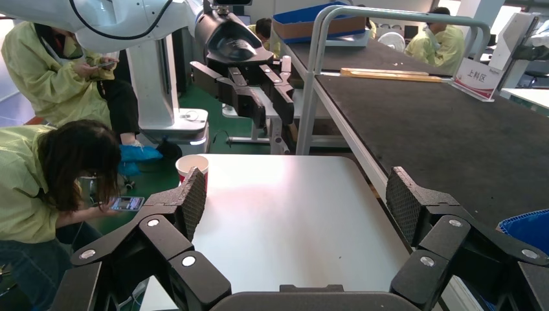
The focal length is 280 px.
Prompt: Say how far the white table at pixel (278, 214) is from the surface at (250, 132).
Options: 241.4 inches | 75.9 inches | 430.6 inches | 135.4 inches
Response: 75.9 inches

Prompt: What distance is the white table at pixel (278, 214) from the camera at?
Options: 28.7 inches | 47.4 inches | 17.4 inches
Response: 28.7 inches

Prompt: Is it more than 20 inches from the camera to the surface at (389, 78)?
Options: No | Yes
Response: Yes

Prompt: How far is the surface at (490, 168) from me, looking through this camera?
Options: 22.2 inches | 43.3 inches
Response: 22.2 inches

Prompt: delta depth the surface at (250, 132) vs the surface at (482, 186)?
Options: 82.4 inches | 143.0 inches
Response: 82.4 inches

